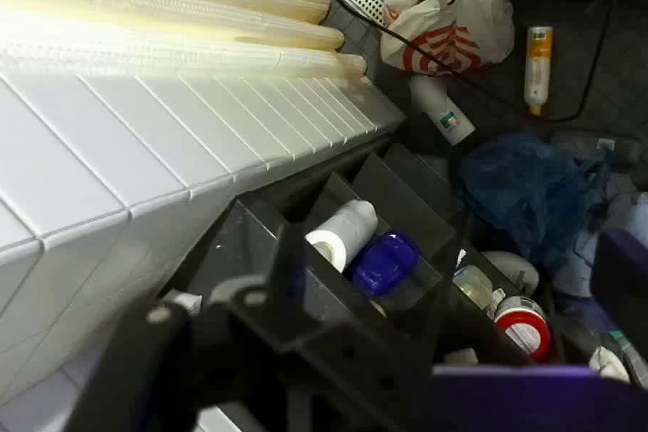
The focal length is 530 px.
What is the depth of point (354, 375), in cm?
8.4
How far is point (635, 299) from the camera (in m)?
0.136
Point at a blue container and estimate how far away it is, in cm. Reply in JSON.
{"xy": [385, 264], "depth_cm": 82.0}
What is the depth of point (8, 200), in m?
0.323
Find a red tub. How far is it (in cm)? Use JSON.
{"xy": [525, 330], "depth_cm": 95.1}
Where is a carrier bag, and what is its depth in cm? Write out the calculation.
Location: (447, 24)
Edge pixels: (390, 30), (511, 5)
Size in the image = √((511 − 390)² + (30 − 5)²) = 124 px
Real size ≈ 26.7 cm
Distance from the camera = focal length × real size / size in the image = 530 × 26.7 / 124 = 114.1 cm
